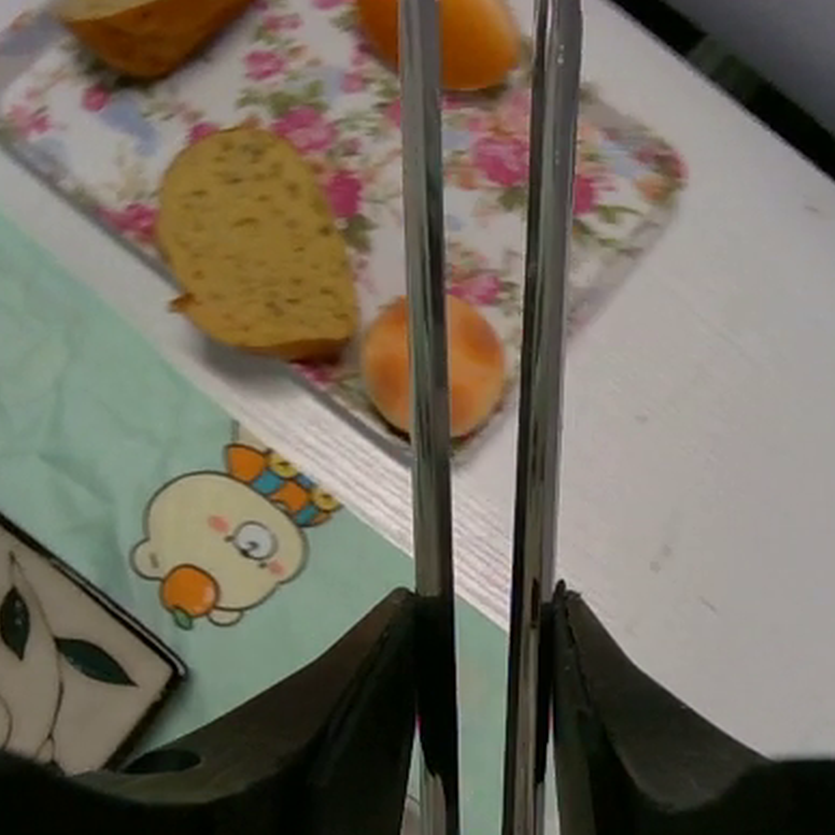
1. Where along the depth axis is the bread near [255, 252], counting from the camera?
0.370 m
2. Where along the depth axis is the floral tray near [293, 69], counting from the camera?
0.420 m
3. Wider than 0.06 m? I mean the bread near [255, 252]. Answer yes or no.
yes
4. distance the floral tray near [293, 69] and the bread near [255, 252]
0.120 m
